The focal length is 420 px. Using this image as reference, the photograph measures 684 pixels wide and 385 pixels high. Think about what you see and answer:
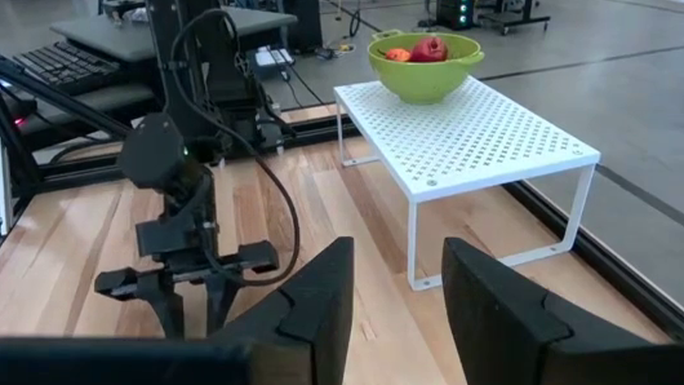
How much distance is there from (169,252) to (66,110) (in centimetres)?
40.2

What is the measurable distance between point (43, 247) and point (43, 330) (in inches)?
6.60

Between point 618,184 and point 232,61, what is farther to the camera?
point 618,184

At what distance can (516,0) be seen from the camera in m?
4.91

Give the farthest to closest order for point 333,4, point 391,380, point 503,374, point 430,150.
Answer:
point 333,4
point 430,150
point 391,380
point 503,374

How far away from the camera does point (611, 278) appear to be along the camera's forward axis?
18.00 inches

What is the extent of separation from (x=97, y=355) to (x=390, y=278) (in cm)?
47.2

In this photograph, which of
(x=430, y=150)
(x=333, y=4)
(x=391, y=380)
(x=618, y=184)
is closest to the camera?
(x=391, y=380)

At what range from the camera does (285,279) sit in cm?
50.7

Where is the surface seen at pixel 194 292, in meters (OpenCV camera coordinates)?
(-0.173, 0.118, 0.503)

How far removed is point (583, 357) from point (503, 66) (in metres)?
4.30

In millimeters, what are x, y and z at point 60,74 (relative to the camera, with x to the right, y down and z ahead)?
(-625, -262, 943)

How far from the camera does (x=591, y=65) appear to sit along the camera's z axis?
3761 mm

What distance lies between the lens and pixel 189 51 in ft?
1.55

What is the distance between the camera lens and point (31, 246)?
23.56 inches

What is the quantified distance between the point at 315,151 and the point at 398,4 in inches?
199.92

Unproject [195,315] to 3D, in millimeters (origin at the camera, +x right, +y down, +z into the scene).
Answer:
(-162, 137, 475)

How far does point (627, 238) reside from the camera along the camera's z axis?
1852mm

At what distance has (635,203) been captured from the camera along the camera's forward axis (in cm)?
205.9

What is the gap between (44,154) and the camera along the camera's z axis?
0.82 m

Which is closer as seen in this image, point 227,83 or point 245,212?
point 245,212
